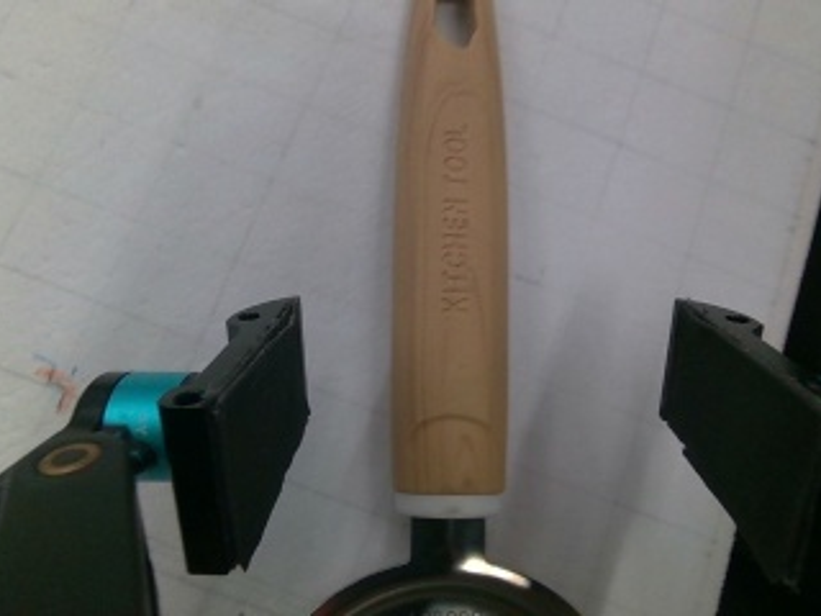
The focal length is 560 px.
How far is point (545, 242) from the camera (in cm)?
12.8
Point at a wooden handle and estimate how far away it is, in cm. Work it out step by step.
Pixel: (452, 152)
Endpoints: (450, 42), (450, 494)
Apparent size = 494 - 42 = 452 px
Real size: about 8.9 cm
Distance = focal length * real size / apparent size = 560 * 8.9 / 452 = 11.0 cm
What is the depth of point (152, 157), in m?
0.12
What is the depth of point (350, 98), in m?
0.13
